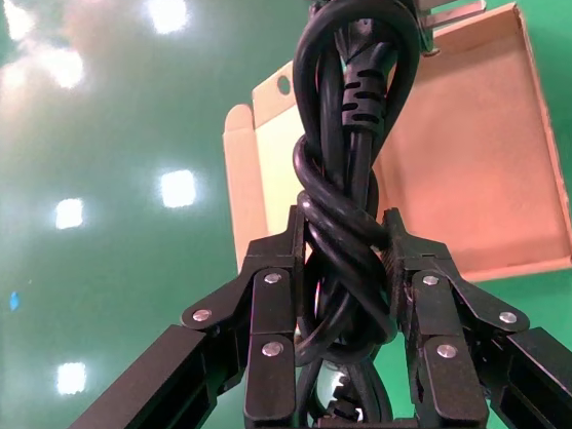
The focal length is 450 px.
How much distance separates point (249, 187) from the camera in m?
0.525

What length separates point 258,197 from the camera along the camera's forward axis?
52.0 centimetres

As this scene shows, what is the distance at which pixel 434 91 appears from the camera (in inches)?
16.43

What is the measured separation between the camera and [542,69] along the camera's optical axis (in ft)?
1.223

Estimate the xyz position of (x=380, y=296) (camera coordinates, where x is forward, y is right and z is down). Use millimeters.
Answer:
(141, 30, 26)

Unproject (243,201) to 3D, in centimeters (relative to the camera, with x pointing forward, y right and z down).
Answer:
(52.7, -4.8, -1.5)

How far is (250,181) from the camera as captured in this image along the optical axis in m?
0.526

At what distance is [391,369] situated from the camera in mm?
432

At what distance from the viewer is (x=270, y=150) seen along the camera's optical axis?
1.677ft

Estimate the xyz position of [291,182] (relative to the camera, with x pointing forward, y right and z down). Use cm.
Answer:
(48.7, 0.6, -3.5)

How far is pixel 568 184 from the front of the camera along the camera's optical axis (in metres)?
0.360

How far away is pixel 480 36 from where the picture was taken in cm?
38.3
